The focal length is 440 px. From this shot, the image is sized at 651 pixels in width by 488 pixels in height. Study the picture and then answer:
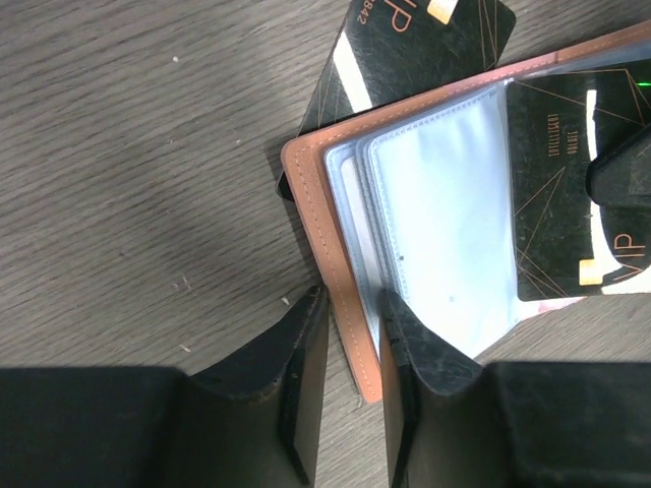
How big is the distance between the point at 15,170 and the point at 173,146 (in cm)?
3.8

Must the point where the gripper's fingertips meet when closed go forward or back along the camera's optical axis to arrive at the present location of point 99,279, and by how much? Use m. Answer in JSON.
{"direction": "back", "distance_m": 0.020}

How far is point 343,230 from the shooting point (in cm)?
13.9

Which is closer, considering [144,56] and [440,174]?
[144,56]

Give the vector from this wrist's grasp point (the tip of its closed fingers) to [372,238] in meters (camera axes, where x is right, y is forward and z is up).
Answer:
(0.007, -0.005, 0.021)

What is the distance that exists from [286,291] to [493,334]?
0.088 metres

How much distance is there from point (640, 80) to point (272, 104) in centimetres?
12.2

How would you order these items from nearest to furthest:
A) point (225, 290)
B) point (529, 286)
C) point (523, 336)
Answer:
1. point (225, 290)
2. point (529, 286)
3. point (523, 336)

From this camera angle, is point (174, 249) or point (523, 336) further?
point (523, 336)

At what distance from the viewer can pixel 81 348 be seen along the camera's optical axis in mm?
133

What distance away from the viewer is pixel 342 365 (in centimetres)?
16.5

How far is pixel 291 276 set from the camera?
14.7 centimetres

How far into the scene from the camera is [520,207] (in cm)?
15.6

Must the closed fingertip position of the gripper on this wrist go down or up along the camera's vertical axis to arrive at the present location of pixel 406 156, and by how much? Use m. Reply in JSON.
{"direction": "up", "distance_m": 0.046}

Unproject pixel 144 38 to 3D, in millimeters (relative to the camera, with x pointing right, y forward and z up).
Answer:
(-45, 114, 52)

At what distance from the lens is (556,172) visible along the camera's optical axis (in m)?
0.150

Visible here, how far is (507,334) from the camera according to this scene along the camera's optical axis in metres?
0.188

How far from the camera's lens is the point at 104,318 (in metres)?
0.133

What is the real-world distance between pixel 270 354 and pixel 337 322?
0.220 feet

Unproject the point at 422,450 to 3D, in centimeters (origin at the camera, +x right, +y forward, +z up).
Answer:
(1.3, 5.7, -2.8)

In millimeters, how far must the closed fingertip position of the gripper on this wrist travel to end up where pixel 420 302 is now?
27

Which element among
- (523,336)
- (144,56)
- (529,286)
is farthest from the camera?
(523,336)

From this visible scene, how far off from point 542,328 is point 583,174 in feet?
0.259

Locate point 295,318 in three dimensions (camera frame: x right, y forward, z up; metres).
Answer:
(-0.007, 0.113, -0.019)

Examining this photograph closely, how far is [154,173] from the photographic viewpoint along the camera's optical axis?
0.124 meters

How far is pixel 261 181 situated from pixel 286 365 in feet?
0.220
